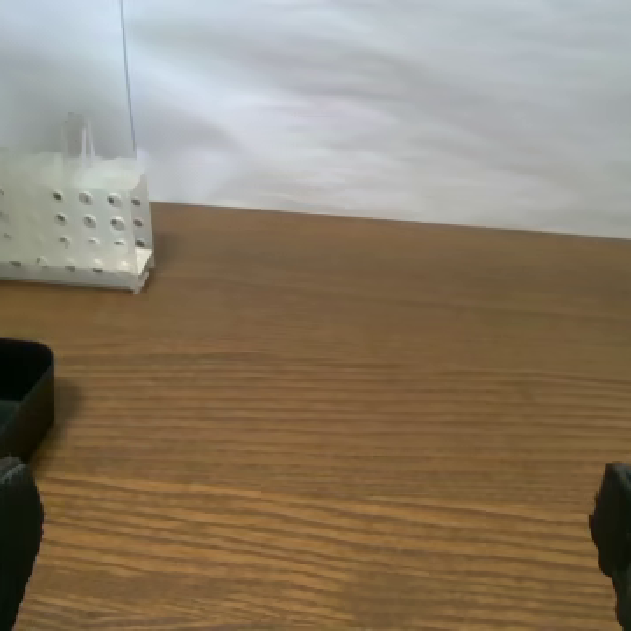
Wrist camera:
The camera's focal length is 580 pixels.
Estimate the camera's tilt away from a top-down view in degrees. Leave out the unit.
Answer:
57
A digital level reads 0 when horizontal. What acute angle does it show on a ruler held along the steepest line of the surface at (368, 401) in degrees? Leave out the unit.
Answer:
0
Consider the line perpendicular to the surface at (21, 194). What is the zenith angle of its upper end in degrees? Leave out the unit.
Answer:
85
